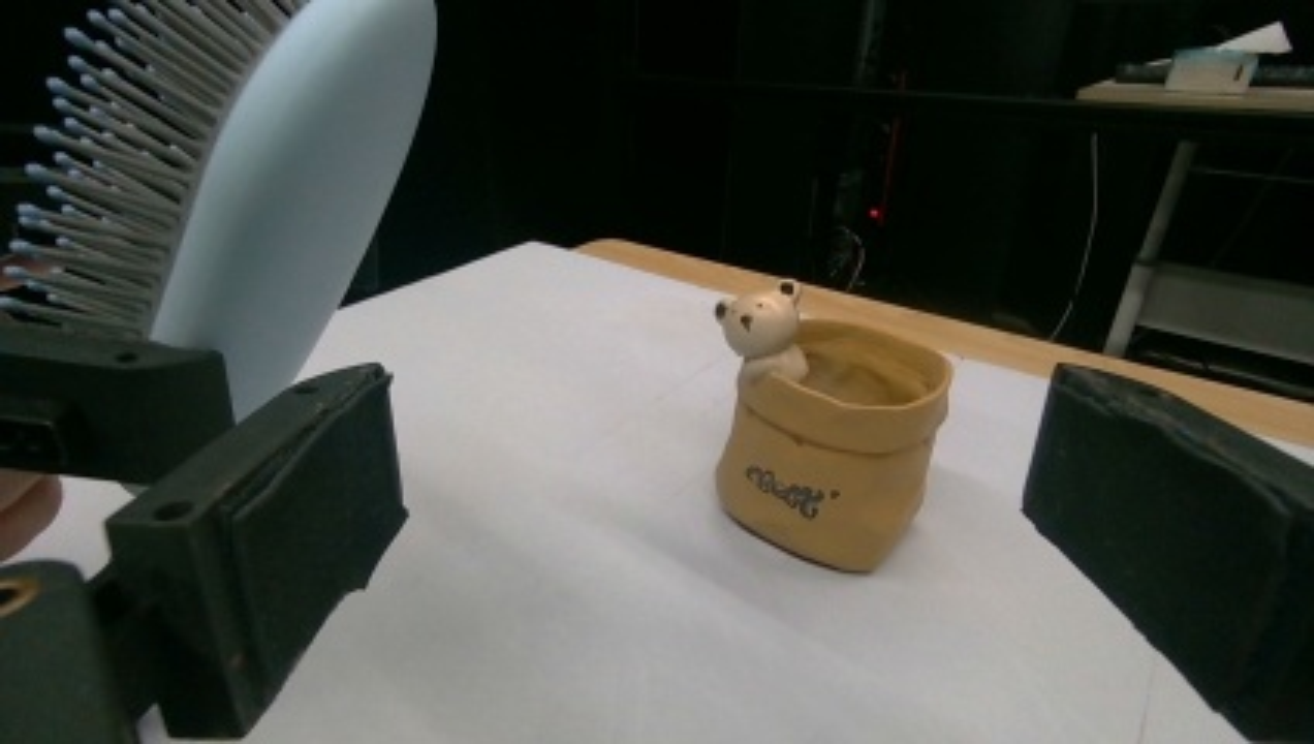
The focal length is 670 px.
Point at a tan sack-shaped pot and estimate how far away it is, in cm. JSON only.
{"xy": [822, 466], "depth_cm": 24.1}
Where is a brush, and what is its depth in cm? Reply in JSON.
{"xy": [258, 221], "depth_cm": 10.5}
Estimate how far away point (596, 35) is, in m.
1.376
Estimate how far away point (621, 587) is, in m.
0.257
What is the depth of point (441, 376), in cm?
40.4
